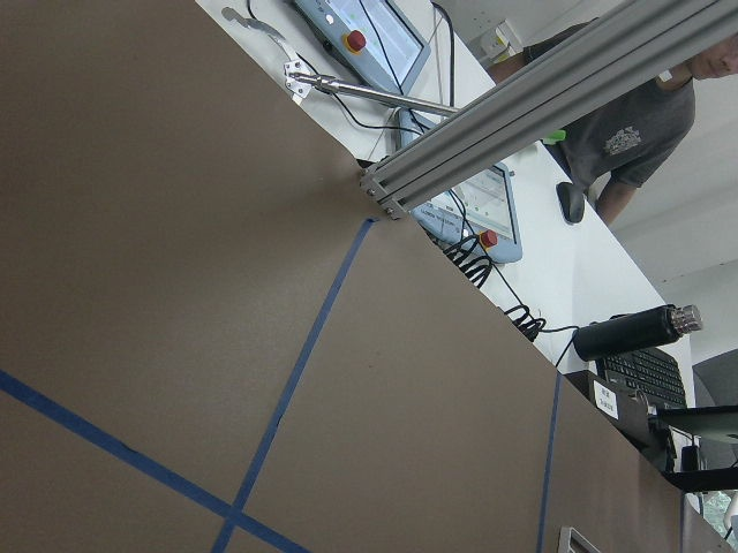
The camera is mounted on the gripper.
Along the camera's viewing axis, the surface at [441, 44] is 1.112 meters out.
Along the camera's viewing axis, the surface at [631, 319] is 1.028 meters out.
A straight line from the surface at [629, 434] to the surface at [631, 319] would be 0.215 meters long.
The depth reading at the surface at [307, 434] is 0.474 meters.
